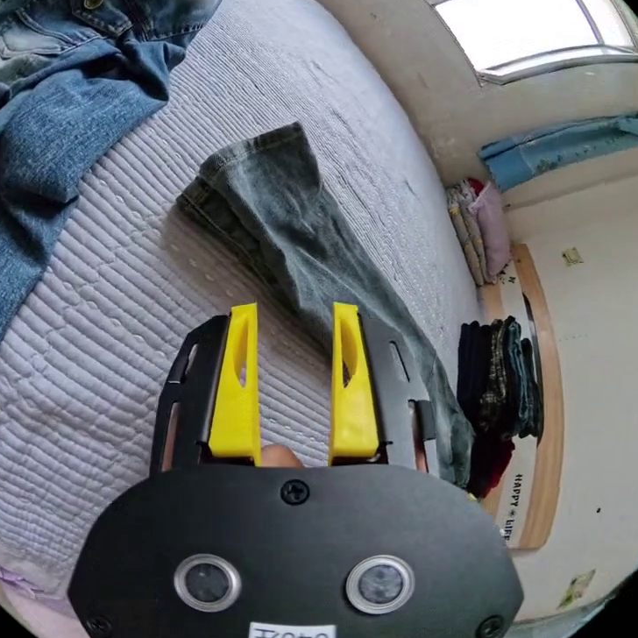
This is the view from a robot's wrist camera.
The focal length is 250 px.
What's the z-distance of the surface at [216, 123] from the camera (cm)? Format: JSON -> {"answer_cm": 20.9}
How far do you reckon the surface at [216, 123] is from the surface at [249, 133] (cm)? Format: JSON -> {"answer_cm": 4.8}
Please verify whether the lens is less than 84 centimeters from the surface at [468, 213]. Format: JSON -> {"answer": false}
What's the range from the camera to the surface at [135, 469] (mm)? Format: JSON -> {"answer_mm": 119}
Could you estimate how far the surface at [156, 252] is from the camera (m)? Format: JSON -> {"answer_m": 0.155}
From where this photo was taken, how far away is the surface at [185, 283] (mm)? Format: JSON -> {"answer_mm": 171}
